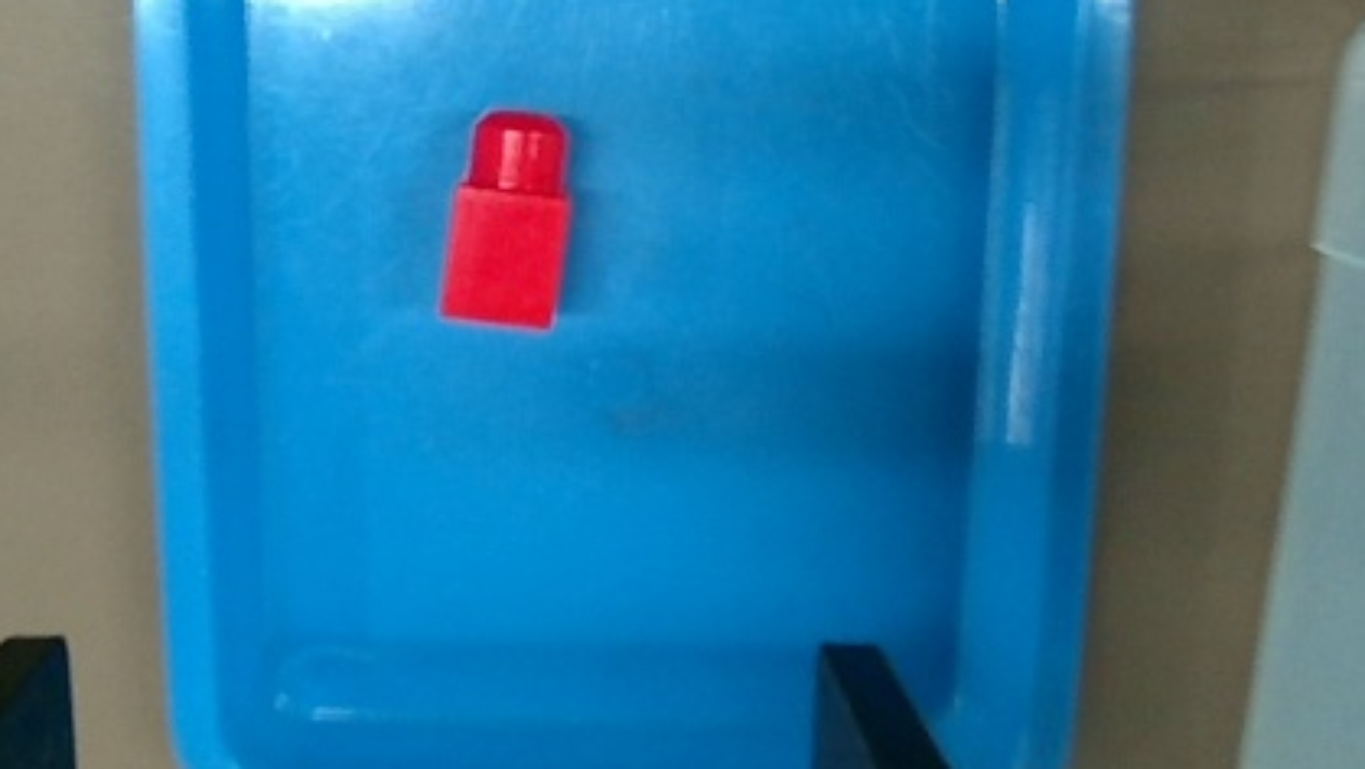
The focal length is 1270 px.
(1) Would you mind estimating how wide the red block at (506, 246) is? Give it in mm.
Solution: Probably around 30 millimetres.
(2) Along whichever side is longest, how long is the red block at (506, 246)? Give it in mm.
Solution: My estimate is 57 millimetres.
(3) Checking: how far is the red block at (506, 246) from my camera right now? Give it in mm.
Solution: 338 millimetres from the camera.
